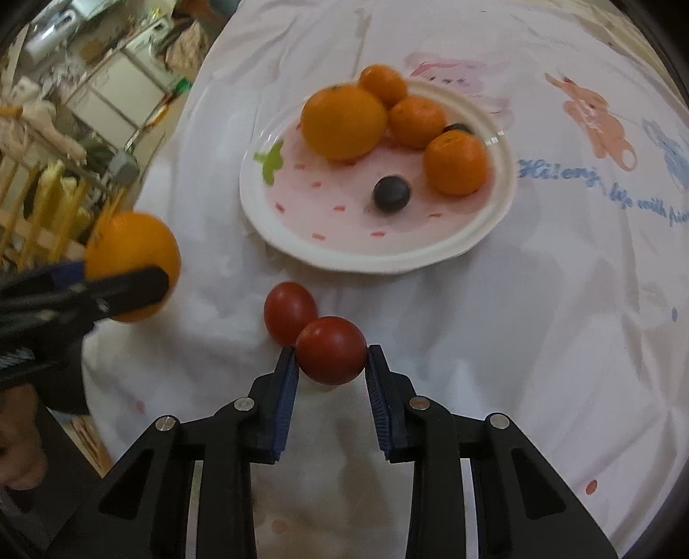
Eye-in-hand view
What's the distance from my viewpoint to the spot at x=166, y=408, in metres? 0.14 metres
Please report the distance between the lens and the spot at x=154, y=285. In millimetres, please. 103 millimetres
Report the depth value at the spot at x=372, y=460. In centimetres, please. 12 centimetres
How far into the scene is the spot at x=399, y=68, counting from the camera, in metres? 0.22 metres
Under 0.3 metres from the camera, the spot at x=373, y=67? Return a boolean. true
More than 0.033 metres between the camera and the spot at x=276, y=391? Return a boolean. true
